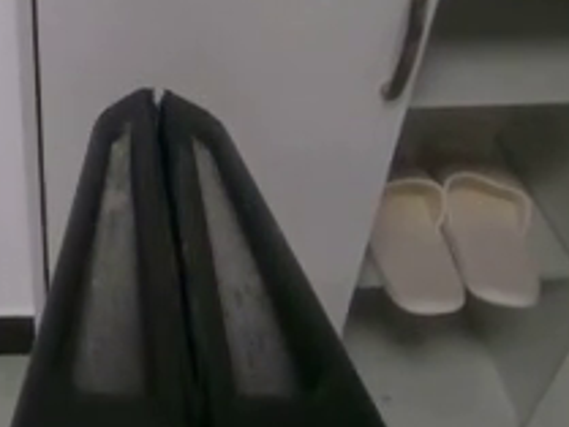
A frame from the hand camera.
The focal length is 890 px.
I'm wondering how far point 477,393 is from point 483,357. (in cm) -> Straight line: 5 centimeters.
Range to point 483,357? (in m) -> Somewhere near 1.22 meters.
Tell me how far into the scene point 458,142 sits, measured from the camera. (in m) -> About 1.13 meters.
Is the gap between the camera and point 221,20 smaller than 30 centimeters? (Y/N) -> N
